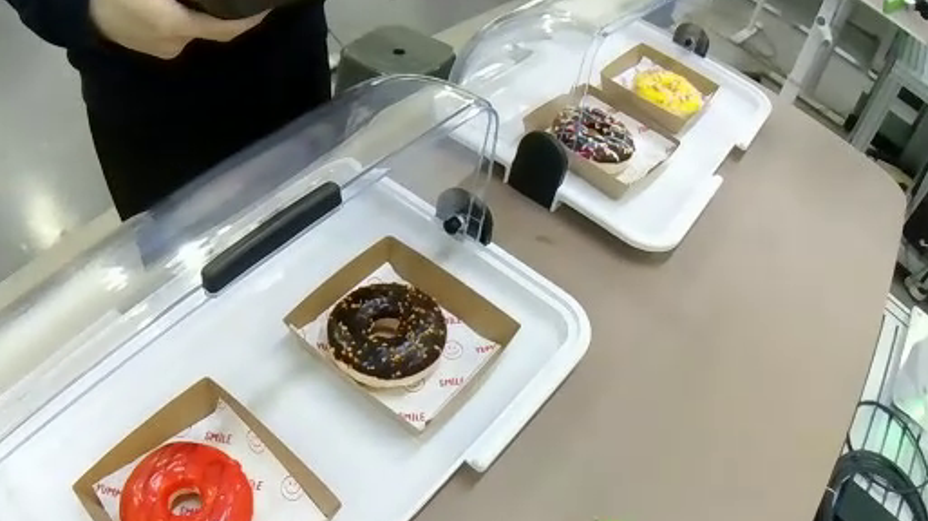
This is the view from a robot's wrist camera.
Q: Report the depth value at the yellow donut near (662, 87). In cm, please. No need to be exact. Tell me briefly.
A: 74 centimetres or so.
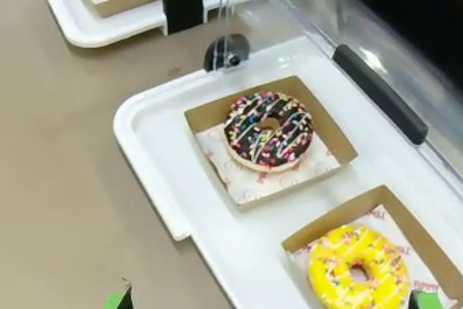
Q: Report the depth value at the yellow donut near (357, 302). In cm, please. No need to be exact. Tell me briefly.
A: 41 centimetres or so.
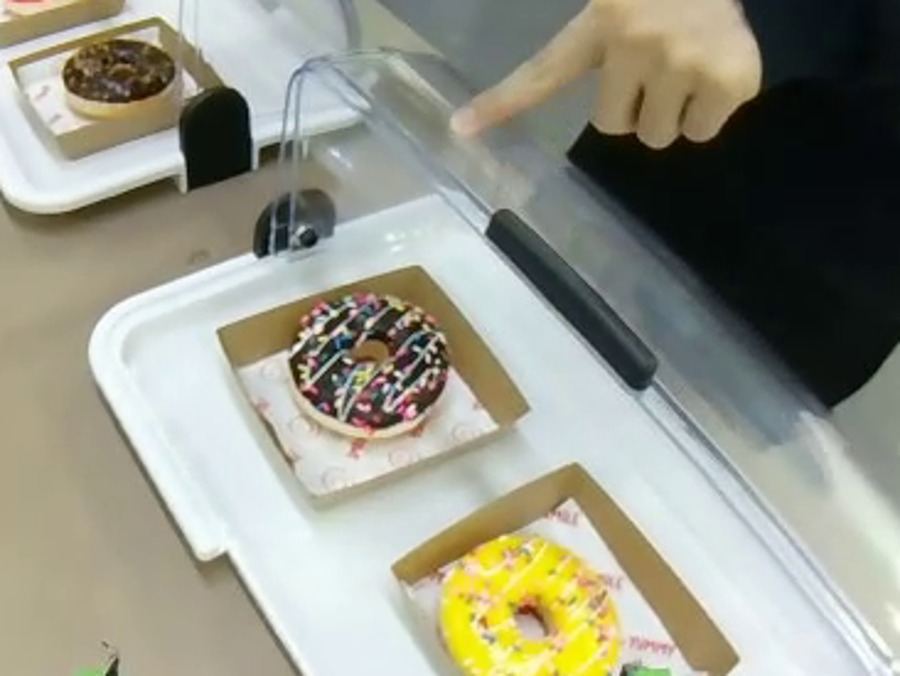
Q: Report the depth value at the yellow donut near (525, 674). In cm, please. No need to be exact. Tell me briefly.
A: 41 centimetres or so.
